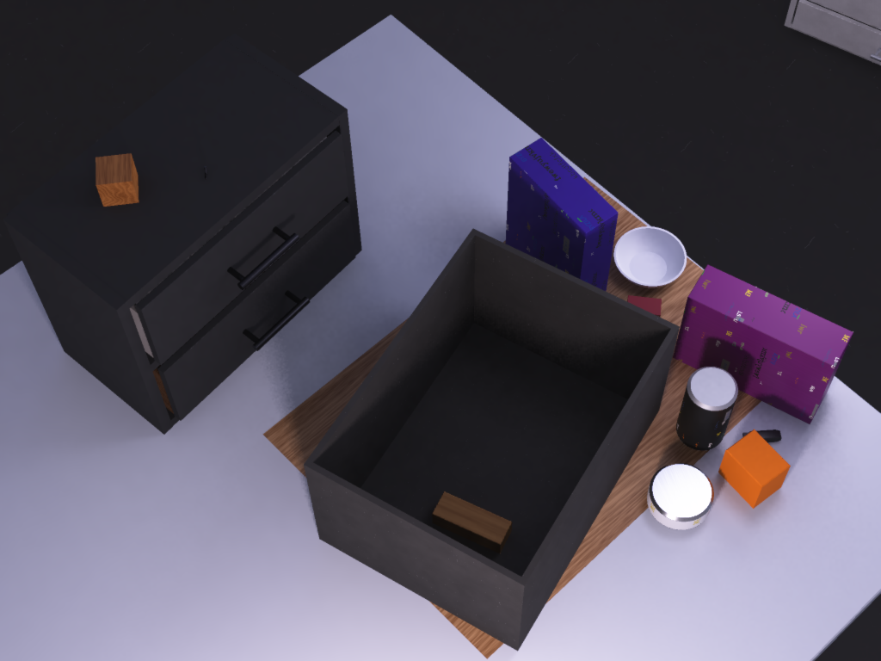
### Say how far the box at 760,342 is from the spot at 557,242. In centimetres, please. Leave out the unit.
31

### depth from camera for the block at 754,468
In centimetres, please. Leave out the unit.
186

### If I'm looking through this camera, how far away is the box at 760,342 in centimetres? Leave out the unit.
188

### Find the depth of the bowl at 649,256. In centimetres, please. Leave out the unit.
211

